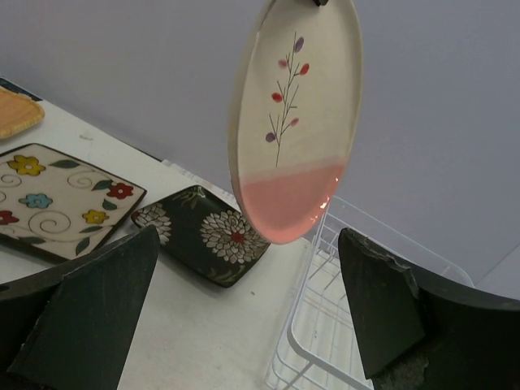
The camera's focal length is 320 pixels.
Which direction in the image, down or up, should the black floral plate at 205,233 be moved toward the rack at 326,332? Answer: Down.
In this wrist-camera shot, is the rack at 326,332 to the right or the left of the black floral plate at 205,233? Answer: Right.
